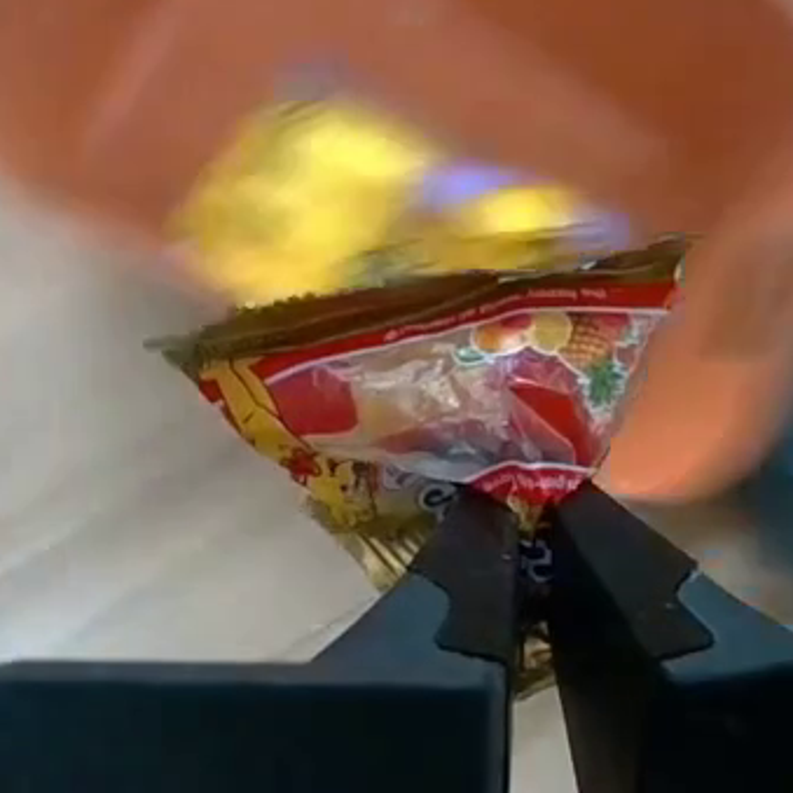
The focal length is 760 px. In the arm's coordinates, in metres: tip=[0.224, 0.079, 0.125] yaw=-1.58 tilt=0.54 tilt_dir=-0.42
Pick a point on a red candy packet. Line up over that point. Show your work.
Red candy packet: at (485, 384)
Spot straight below the gripper: (400, 499)
Offset right in the picture ≈ -0.012 m (measured in the arm's xy plane; from this camera angle, the point appears right of the landing spot)
Offset up in the picture ≈ 0.016 m
Picture right, in the arm's axes = (cos(yaw), sin(yaw)) = (cos(-1.58), sin(-1.58)) = (-0.009, -1.000)
Picture up, in the arm's axes = (-sin(yaw), cos(yaw)) = (1.000, -0.009)
Move = offset right × picture right + offset up × picture up = -0.012 × (-0.009, -1.000) + 0.016 × (1.000, -0.009) = (0.016, 0.012) m
New position = tip + move = (0.224, 0.079) + (0.016, 0.012) = (0.240, 0.091) m
Length of the move = √(0.016² + 0.012²) = 0.02000 m
Lined up to begin with (within 0.02 m)? 0.02000 ≥ 0.02, so no
